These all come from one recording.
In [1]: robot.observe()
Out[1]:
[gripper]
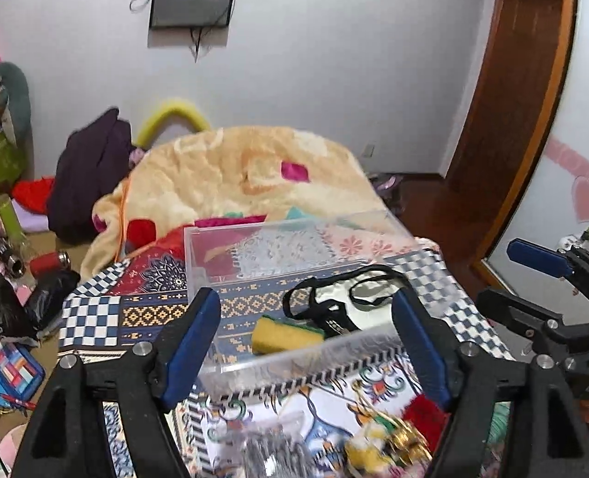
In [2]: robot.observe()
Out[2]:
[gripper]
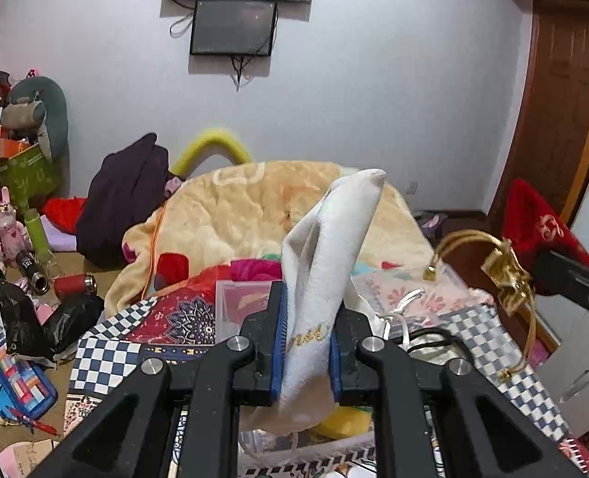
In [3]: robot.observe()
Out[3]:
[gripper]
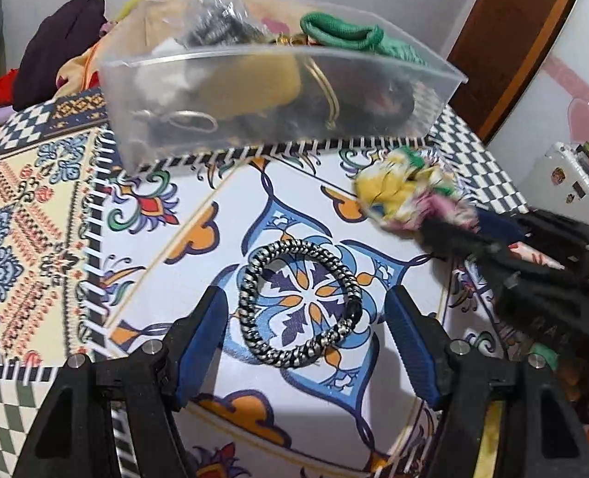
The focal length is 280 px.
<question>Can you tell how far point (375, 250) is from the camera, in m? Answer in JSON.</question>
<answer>{"answer_m": 0.16}</answer>
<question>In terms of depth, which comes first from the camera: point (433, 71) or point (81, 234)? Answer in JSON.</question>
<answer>{"answer": "point (81, 234)"}</answer>
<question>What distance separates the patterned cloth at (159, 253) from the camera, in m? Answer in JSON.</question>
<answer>{"answer_m": 0.13}</answer>
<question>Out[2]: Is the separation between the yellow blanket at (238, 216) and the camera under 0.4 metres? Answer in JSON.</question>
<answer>{"answer": false}</answer>
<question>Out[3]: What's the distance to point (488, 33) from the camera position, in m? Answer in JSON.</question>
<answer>{"answer_m": 1.28}</answer>
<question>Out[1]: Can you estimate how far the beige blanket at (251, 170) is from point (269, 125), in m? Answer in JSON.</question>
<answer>{"answer_m": 0.92}</answer>
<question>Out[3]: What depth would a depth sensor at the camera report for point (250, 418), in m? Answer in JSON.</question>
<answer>{"answer_m": 0.10}</answer>
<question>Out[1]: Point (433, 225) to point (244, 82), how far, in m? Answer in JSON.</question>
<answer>{"answer_m": 1.48}</answer>
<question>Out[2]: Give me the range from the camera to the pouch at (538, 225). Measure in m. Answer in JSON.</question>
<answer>{"answer_m": 0.11}</answer>
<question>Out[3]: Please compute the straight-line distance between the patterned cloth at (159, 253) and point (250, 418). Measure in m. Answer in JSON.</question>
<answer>{"answer_m": 0.09}</answer>
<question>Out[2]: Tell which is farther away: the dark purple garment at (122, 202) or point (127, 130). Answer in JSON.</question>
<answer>{"answer": "point (127, 130)"}</answer>
